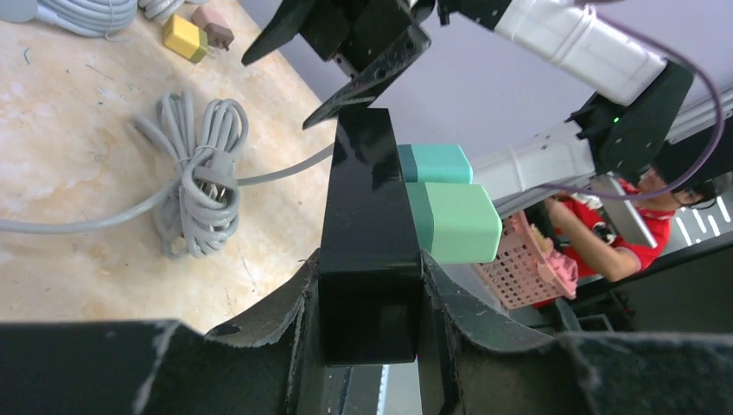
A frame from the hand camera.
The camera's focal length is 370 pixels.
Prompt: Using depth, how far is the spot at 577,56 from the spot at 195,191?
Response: 397 millimetres.

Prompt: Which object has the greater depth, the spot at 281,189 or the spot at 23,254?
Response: The spot at 281,189.

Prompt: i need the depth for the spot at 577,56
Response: 390 millimetres.

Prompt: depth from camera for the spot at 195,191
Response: 296 millimetres.

